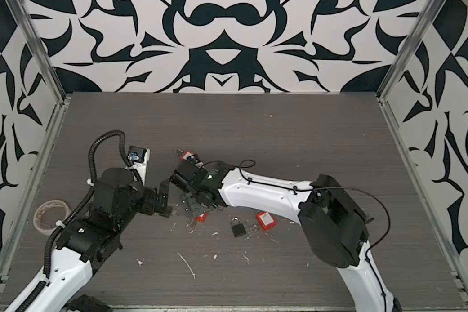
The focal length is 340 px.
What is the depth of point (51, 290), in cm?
48.4
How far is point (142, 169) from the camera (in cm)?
71.0
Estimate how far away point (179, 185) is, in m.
0.765
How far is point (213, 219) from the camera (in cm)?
93.2
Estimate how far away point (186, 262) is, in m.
0.862
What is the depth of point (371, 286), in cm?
59.5
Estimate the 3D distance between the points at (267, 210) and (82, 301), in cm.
41.0
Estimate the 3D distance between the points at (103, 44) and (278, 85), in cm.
63.9
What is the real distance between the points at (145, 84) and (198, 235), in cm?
60.3
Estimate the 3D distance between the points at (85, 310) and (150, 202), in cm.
23.3
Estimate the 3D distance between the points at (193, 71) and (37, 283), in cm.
87.7
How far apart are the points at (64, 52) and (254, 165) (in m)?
0.770
